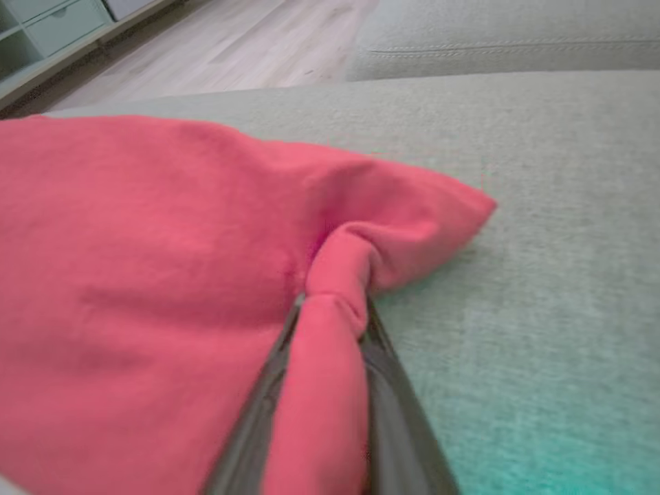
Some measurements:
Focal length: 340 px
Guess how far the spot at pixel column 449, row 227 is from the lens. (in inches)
3.8 in
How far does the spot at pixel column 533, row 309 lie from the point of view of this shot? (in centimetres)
8.8 cm
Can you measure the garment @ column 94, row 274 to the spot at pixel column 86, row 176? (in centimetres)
3.9 cm
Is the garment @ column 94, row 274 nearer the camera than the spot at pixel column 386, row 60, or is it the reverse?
the garment @ column 94, row 274
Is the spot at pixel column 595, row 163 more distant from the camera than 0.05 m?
yep
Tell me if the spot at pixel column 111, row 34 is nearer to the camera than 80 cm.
nope
